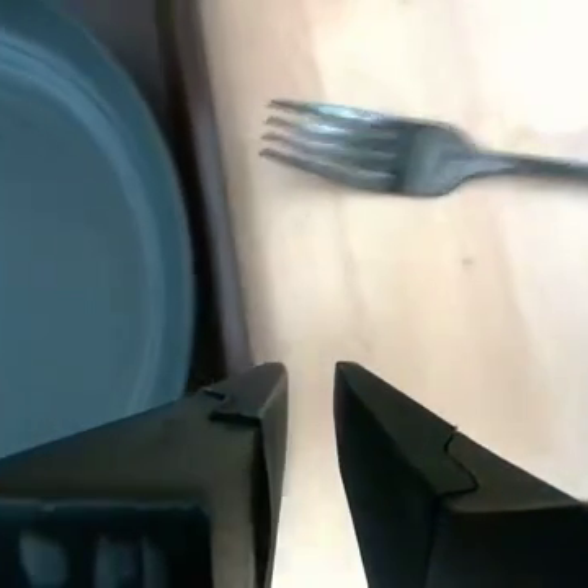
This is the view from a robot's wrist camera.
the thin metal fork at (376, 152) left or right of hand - Right.
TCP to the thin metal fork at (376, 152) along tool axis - 4 in.
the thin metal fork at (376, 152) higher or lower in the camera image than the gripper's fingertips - Higher.
